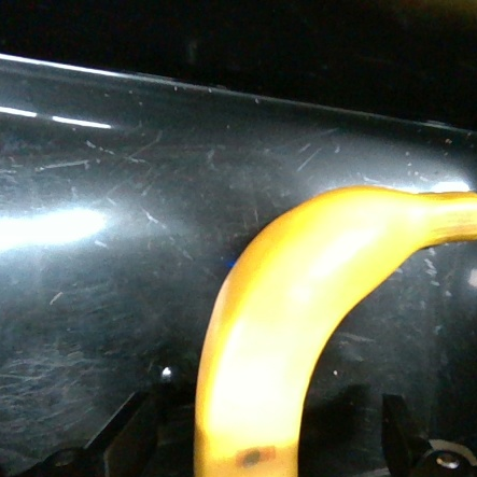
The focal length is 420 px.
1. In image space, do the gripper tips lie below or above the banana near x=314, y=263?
below
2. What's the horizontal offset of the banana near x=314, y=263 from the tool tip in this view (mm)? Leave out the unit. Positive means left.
-16
